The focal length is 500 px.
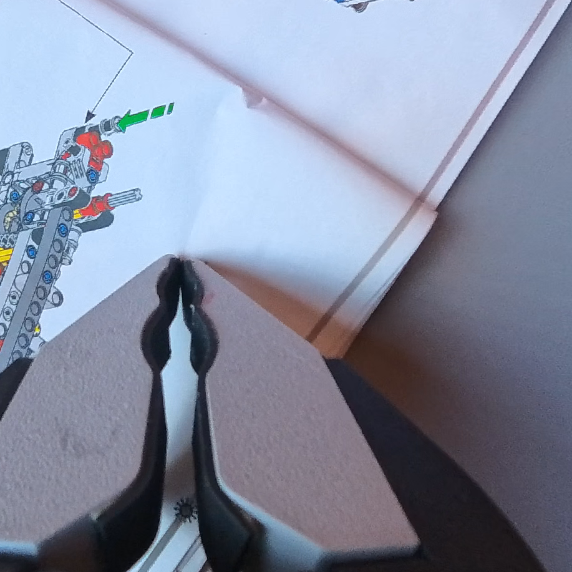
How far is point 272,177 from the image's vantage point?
0.146m

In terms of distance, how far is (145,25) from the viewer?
0.510 feet

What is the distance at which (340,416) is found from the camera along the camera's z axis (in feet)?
0.283

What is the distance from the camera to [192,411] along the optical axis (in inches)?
5.25

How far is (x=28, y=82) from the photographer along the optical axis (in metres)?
0.140

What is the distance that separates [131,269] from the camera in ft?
0.454

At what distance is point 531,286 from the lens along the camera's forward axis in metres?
0.167

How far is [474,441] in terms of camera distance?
15.3cm

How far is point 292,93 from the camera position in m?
0.166
